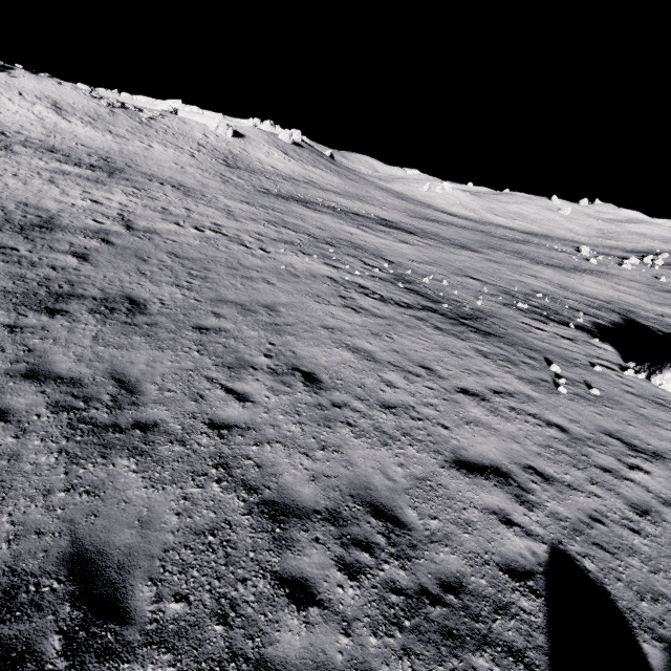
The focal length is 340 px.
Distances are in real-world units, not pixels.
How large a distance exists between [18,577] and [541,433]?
10603mm

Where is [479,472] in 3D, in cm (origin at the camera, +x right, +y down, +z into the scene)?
(314, 298, 730)

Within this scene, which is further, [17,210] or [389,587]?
[17,210]

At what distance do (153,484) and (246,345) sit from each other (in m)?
4.81

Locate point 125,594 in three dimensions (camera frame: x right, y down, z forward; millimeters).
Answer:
(-2488, 3071, 3971)

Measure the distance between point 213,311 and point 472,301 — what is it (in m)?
14.0

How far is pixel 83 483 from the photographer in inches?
198

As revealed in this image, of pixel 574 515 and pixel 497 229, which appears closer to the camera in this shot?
pixel 574 515

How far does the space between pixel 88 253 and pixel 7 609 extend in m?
12.4

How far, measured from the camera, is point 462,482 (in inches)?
272

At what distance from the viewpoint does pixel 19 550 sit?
410cm

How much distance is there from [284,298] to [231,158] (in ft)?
146

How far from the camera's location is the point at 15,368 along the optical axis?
6785mm

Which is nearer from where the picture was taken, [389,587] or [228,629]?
[228,629]

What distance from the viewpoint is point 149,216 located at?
18547 mm

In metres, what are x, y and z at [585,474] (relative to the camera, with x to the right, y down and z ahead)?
(5.98, 3.32, 8.02)

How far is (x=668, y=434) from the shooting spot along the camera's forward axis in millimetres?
10500

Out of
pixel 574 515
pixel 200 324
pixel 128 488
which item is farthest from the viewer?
pixel 200 324

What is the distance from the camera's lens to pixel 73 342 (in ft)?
26.1

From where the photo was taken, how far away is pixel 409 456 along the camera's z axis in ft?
23.7

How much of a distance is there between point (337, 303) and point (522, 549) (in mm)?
10062

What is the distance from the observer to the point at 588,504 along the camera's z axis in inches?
283

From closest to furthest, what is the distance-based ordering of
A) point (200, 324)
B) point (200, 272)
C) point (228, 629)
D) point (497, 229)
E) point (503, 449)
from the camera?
point (228, 629)
point (503, 449)
point (200, 324)
point (200, 272)
point (497, 229)
